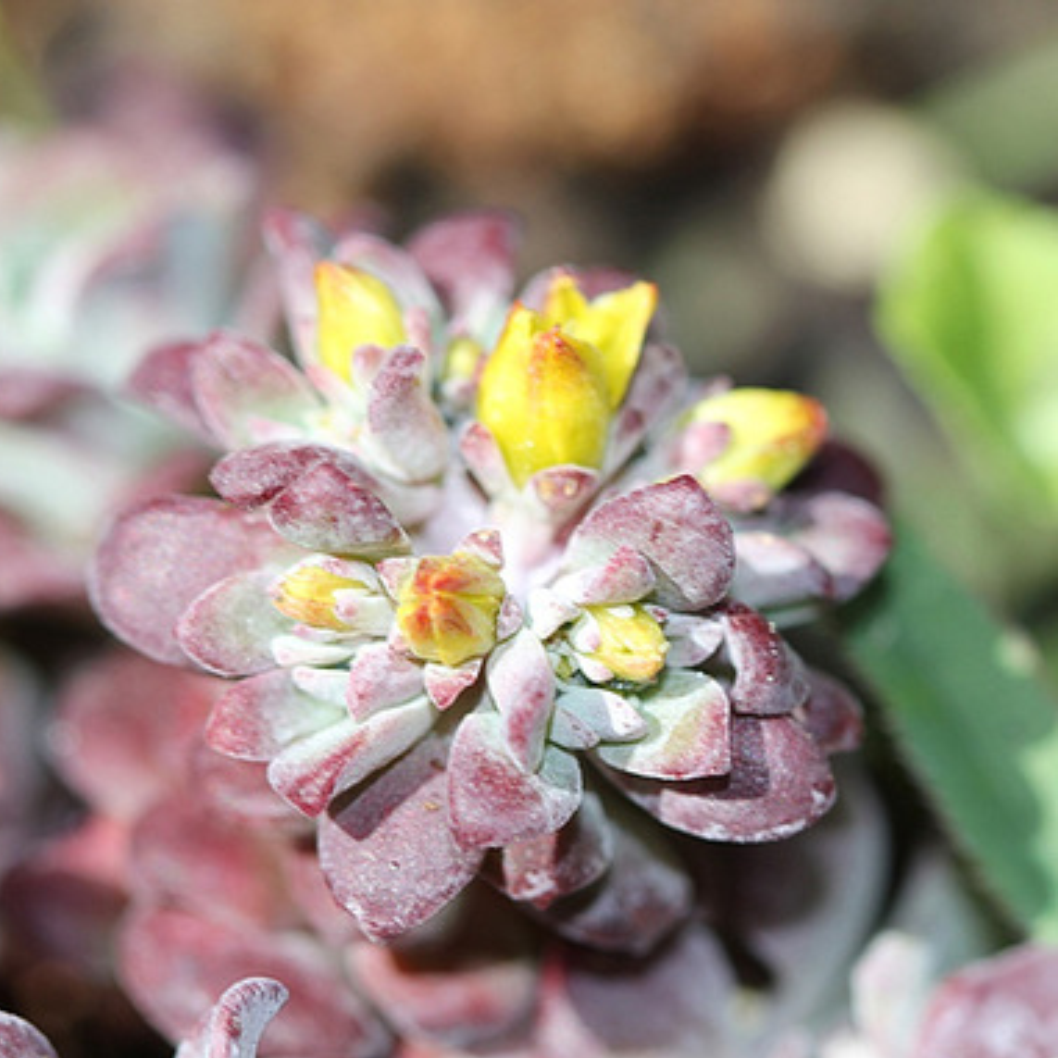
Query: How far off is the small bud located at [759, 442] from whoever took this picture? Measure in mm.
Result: It's about 151 millimetres away.
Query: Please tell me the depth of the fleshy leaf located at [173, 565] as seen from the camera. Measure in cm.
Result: It's roughly 15 centimetres from the lens.
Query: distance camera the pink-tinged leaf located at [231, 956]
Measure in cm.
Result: Roughly 16 centimetres.
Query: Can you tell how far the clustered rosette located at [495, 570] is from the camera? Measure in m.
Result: That's 0.14 metres.
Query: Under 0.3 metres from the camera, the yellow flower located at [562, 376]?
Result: Yep.
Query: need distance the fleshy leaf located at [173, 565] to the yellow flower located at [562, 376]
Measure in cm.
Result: About 2 centimetres, straight-line.
